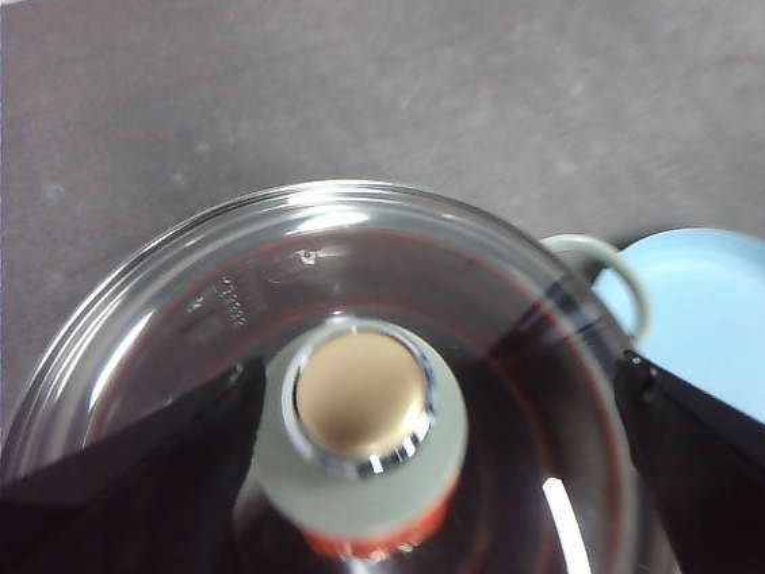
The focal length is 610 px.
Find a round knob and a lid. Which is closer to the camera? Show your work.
Round knob: pixel (362, 383), depth ≈ 19.0 cm
Lid: pixel (435, 290), depth ≈ 29.3 cm
Comparison: 19.0 < 29.3
Answer: round knob
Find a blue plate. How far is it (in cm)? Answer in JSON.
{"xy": [750, 326], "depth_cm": 43.3}
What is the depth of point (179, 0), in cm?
52.6
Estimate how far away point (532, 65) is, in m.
0.539
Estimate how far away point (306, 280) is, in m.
0.285
